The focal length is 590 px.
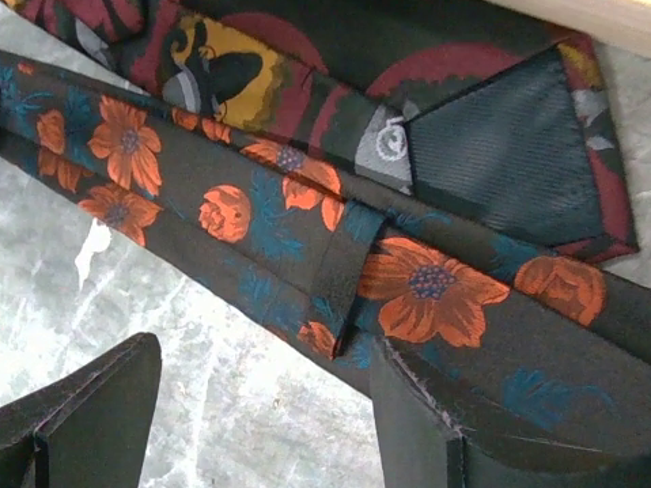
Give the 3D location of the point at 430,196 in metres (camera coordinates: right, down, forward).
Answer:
(0.031, -0.014, 0.179)

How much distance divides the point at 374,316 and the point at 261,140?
2.79 inches

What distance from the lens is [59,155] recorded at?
0.250 m

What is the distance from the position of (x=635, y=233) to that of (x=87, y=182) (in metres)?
0.203

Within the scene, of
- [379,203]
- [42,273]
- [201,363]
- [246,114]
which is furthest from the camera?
[42,273]

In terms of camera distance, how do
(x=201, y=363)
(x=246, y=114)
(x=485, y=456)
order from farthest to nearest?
(x=201, y=363) > (x=246, y=114) > (x=485, y=456)

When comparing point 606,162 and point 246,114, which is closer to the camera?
point 606,162

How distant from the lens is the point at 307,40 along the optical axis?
196 millimetres

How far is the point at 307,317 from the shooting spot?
7.43 inches

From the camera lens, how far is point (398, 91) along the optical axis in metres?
0.181

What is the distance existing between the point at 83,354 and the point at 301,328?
127 mm

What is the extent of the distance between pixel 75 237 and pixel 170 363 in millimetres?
76

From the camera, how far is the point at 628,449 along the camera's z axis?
15.1 cm

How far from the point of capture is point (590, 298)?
0.512 ft

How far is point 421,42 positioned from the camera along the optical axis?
0.578 ft

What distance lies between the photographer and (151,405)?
0.457 feet

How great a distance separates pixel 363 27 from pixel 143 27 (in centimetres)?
9.3

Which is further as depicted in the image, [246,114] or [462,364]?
[246,114]

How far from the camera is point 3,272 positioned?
29.0 cm

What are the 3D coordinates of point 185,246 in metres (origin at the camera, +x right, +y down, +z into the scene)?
(-0.053, 0.001, 0.221)

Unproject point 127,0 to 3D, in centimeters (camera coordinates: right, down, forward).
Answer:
(-7.6, -9.3, 22.4)

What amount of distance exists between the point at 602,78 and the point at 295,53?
93 mm

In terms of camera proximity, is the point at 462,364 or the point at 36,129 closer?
the point at 462,364
